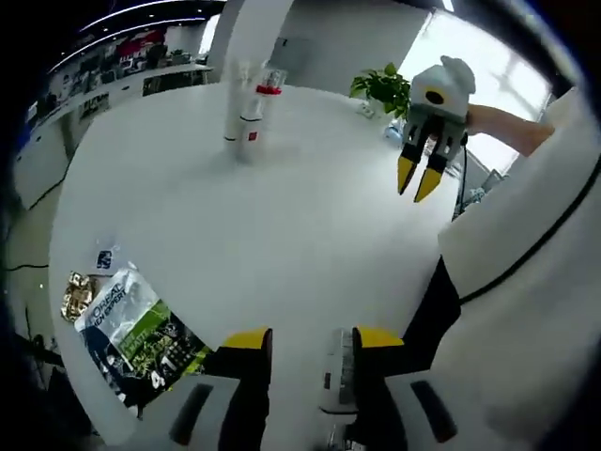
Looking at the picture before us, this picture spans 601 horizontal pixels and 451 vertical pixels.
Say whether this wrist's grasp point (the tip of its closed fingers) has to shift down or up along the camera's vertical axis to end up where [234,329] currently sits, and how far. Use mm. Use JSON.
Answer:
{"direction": "down", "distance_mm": 37}

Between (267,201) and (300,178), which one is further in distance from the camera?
(300,178)

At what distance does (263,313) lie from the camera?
0.195 m

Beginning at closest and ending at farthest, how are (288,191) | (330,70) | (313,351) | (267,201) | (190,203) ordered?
(313,351) → (190,203) → (267,201) → (288,191) → (330,70)

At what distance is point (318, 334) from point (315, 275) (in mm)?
88

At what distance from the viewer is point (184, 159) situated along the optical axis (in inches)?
11.37

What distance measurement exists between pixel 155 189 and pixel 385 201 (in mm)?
473

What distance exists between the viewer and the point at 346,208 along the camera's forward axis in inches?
15.86

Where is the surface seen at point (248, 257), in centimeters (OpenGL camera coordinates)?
(-7.5, -2.5, -23.5)

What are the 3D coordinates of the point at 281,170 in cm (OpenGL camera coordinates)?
(-6.4, 15.4, -43.5)

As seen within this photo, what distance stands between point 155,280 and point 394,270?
364 mm

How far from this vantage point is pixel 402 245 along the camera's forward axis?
0.378m

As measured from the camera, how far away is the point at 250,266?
0.228 m

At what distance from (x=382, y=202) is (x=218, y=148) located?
1.316 ft

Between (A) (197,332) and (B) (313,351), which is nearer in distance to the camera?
(A) (197,332)

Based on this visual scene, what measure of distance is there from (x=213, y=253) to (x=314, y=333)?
148 mm

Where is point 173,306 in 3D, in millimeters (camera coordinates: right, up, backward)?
(-125, -63, -143)

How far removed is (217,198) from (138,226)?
0.131 metres

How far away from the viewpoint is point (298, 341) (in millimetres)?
193

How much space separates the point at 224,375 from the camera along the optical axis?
0.060 m

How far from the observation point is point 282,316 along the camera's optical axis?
0.674ft

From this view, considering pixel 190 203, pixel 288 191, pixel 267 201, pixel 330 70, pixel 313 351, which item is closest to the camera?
pixel 313 351

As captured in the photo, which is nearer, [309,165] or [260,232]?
[260,232]

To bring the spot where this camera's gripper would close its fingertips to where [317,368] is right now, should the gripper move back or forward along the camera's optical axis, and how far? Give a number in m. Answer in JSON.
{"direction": "forward", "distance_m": 0.054}

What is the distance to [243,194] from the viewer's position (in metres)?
0.315

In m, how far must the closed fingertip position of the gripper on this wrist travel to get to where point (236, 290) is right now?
0.104

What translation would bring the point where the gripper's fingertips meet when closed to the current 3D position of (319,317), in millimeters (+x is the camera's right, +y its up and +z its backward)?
(16, -47, -107)
